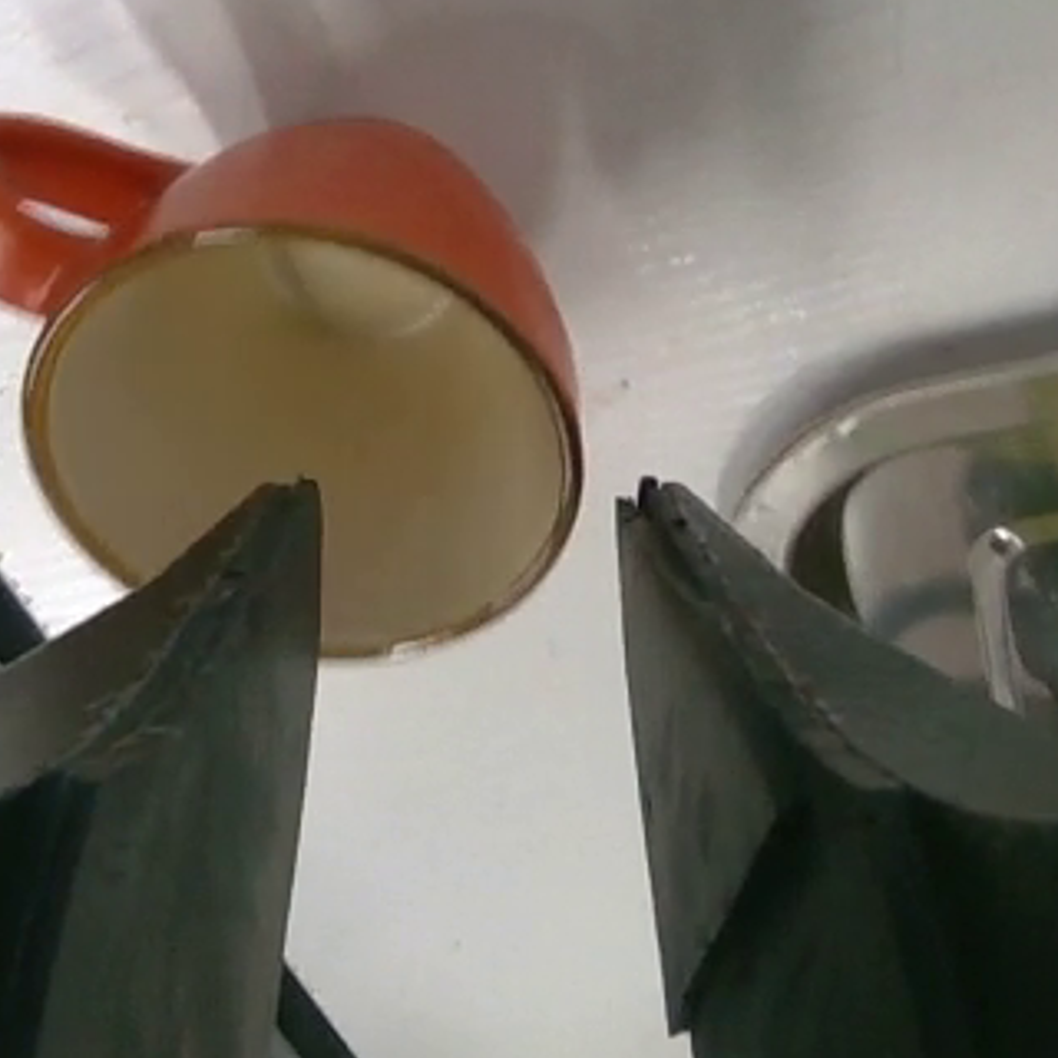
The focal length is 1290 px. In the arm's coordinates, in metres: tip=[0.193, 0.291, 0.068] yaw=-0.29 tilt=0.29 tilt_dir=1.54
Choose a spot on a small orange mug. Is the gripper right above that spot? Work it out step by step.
Small orange mug: at (315, 302)
Where the gripper would land: (471, 506)
Offset right in the picture: about -0.026 m
Offset up in the picture: about 0.001 m
Picture right, in the arm's axes = (cos(yaw), sin(yaw)) = (cos(-0.29), sin(-0.29)) = (0.958, -0.286)
Picture up, in the arm's axes = (-sin(yaw), cos(yaw)) = (0.286, 0.958)
Move = offset right * picture right + offset up * picture up = -0.026 * (0.958, -0.286) + 0.001 * (0.286, 0.958) = (-0.025, 0.008) m
Target = tip + move = (0.193, 0.291) + (-0.025, 0.008) = (0.168, 0.299) m
Length of the move = sqrt((-0.025)^2 + 0.008^2) = 0.026 m
Lined up (within 0.02 m)? 0.026 >= 0.02, so no
